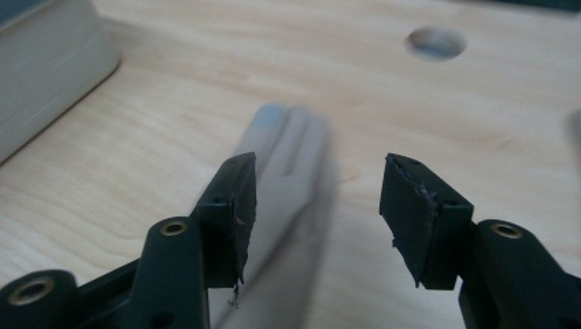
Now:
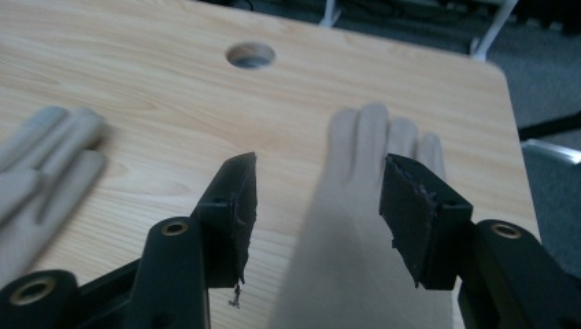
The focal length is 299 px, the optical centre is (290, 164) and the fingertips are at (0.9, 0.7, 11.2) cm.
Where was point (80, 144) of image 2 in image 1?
[322, 147]
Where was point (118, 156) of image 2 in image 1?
[349, 160]
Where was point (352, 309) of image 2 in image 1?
out of view
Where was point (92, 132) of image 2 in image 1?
[325, 133]
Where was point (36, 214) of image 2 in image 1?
[310, 223]
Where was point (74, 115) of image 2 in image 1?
[299, 115]
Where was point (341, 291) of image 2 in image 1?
out of view
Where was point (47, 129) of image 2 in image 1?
[278, 132]
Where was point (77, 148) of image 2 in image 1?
[321, 151]
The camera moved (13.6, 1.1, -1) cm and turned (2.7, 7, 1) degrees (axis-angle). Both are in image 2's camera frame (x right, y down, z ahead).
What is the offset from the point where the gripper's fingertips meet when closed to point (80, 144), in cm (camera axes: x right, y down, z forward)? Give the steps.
Same point in image 1: (322, 147)
Lens distortion: small
With the camera's turn undone = (322, 147) rotated by (-2.7, -7, -1) degrees = (285, 161)
Disparity in x = 285 - 80 = 205 px
Pixels from centre = 285 - 290 = -5 px
Depth = (focal length × move right - pixels from centre × move ahead) / disparity = (299 × 13.6 - (-5) × (-1)) / 205 = (4066.4 - 5) / 205 = 4061.4 / 205 = 19.8 cm
Right of the camera ≈ -14.1 cm
Down from the camera ≈ -1.3 cm
Offset = (right, down, depth) - fingertips = (-14.1, -1.3, 19.8) - (0.9, 0.7, 11.2) = (-15.0, -2.0, 8.6) cm
Is that point where the fingertips would close? no
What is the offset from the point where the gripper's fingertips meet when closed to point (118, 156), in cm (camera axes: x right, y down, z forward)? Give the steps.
Same point in image 1: (349, 160)
Lens distortion: small
With the camera's turn undone = (349, 160) rotated by (-2.7, -7, -1) degrees = (312, 173)
Disparity in x = 312 - 118 = 194 px
Pixels from centre = 312 - 290 = 22 px
Depth = (focal length × move right - pixels from centre × move ahead) / disparity = (299 × 13.6 - 22 × (-1)) / 194 = (4066.4 - (-22)) / 194 = 4088.4 / 194 = 21.1 cm
Right of the camera = (x - centre x) × depth / focal length = (118 - 290) × 21.1 / 299 = -12.1 cm
Down from the camera = (y - centre y) × depth / focal length = (156 - 164) × 21.1 / 299 = -0.6 cm
Offset = (right, down, depth) - fingertips = (-12.1, -0.6, 21.1) - (0.9, 0.7, 11.2) = (-13.0, -1.3, 9.9) cm
Is that point where the fingertips would close? no
